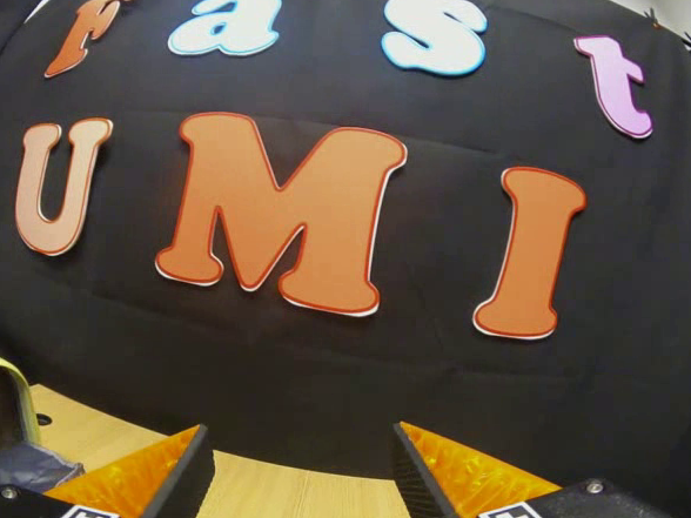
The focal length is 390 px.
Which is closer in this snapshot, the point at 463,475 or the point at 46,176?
the point at 463,475

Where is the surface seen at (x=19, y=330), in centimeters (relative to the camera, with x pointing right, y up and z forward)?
(-70.5, -18.0, 58.1)

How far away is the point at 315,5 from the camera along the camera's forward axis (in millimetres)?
554

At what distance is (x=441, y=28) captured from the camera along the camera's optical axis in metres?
0.535

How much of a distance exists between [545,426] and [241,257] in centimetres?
64.1

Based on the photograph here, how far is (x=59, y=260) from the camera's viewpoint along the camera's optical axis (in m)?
0.568

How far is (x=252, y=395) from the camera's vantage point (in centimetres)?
57.9

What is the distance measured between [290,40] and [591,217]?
24.23 inches

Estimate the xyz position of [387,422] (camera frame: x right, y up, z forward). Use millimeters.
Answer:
(77, -308, 576)

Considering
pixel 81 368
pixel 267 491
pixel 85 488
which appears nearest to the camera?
pixel 85 488

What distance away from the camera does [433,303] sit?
54.9 cm

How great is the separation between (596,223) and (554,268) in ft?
0.409

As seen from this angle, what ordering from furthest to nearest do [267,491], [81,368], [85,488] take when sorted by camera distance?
[81,368] > [267,491] > [85,488]

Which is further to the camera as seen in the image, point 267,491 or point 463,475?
point 267,491

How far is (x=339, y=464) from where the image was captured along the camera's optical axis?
597mm

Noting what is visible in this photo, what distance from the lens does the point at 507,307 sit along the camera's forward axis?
21.45 inches

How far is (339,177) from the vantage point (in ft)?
1.770

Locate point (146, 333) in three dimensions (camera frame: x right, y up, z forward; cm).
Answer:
(-34.0, -14.6, 57.4)

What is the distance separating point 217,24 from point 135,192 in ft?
1.345

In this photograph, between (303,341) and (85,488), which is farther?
(303,341)

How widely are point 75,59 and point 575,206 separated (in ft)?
3.515

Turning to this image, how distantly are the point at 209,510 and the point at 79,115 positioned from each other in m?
0.858

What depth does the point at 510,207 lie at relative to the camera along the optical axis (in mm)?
536
